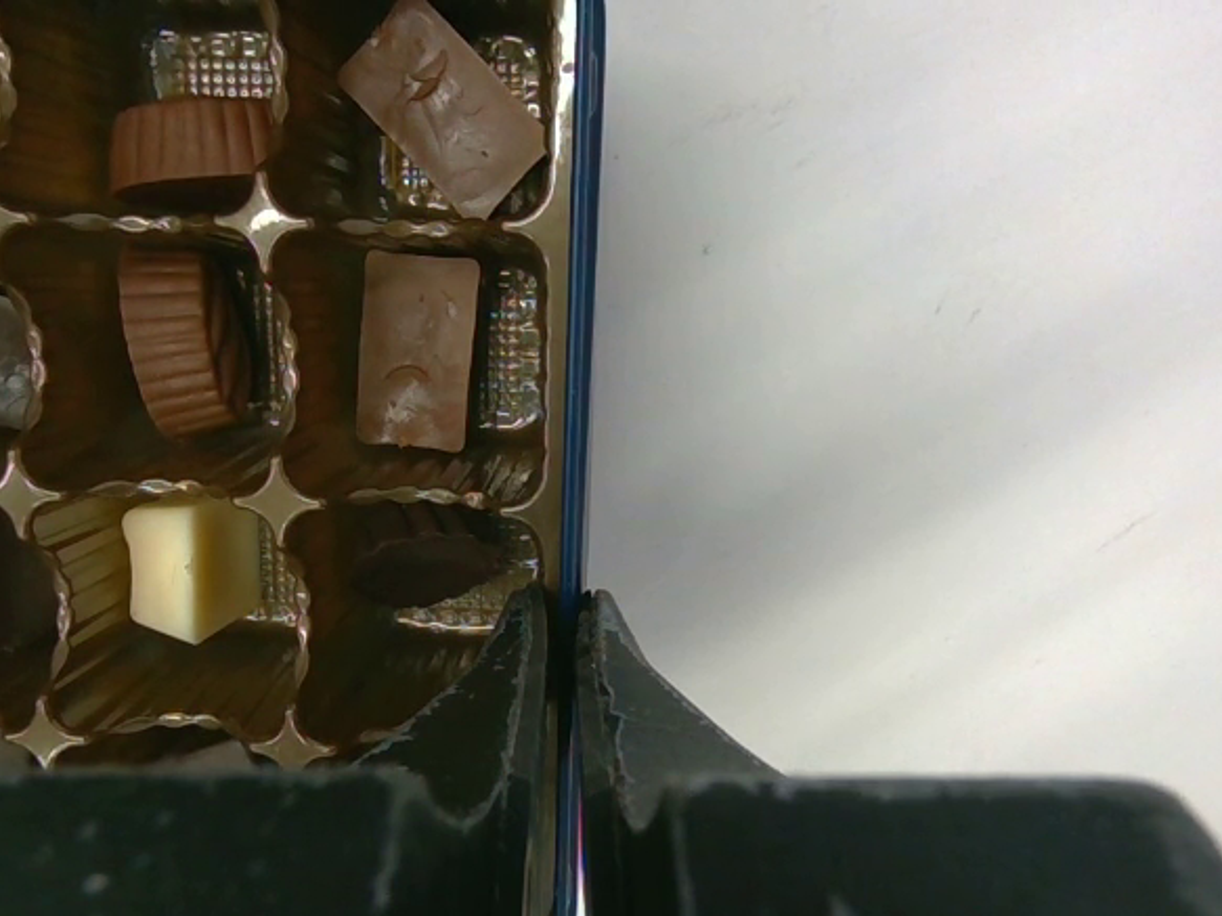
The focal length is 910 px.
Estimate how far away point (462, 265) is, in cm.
17.6
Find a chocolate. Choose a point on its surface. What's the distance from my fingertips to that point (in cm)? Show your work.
Where the fingertips would meet: at (564, 608), depth ≈ 15.0 cm
Chocolate: at (420, 82), depth ≈ 16.8 cm
Forward = object depth − fingertip depth = 16.8 − 15.0 = 1.8 cm
Right of the fingertips ≈ -2.7 cm
Down from the fingertips ≈ -9.6 cm
Straight-line distance = √(forward² + right² + down²) = √(1.8² + (-2.7)² + (-9.6)²) = 10.1 cm
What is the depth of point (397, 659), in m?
0.20
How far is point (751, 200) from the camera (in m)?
0.23
